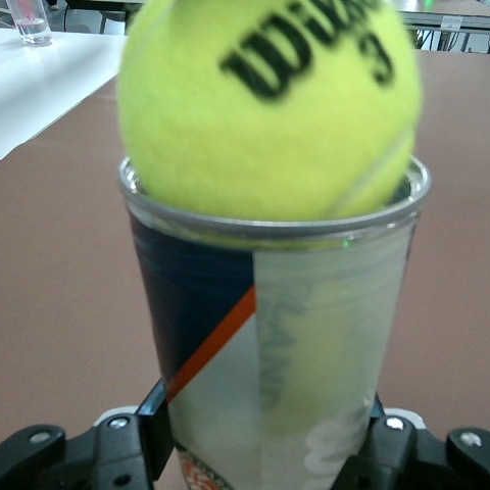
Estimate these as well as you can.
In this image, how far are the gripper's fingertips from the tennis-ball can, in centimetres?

Roughly 9.7cm.

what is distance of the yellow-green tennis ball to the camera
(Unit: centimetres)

Roughly 7.4cm.

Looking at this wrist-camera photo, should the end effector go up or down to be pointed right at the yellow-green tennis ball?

Up.

